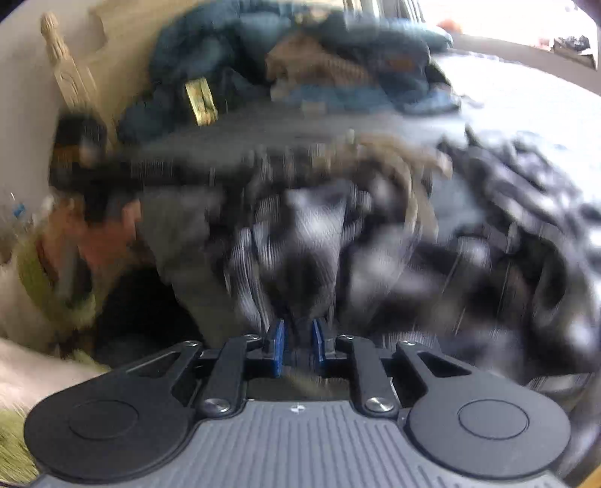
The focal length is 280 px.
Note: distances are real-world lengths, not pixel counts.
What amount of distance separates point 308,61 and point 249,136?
33.1cm

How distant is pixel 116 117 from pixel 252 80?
629 millimetres

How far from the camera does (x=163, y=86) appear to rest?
801 millimetres

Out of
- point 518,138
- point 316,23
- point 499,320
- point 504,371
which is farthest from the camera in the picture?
point 316,23

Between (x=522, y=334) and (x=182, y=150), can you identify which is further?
(x=182, y=150)

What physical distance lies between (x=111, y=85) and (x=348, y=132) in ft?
3.493

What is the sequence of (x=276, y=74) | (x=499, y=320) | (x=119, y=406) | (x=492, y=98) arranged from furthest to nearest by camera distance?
(x=276, y=74), (x=492, y=98), (x=499, y=320), (x=119, y=406)

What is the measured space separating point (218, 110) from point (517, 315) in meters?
0.899

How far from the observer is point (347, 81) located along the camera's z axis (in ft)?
1.995

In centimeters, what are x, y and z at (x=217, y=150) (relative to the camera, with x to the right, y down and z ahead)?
(-16.0, -21.6, 51.9)

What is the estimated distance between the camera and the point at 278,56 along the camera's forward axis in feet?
2.262

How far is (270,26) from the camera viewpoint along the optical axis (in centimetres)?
72.8

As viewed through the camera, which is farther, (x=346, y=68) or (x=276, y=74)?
(x=276, y=74)

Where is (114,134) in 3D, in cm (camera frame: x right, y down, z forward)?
(-78.4, -53.2, 92.9)

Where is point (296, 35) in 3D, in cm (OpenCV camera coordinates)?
(-0.2, -69.5, 67.1)

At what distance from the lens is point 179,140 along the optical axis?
2.189ft

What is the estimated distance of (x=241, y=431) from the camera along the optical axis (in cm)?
4.9

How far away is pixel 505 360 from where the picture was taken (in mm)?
141

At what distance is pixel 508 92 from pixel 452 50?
0.957 meters

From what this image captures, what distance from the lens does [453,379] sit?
5.9 centimetres

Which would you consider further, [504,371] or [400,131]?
[400,131]

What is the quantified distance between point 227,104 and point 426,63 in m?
0.600

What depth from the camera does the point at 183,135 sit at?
0.694m
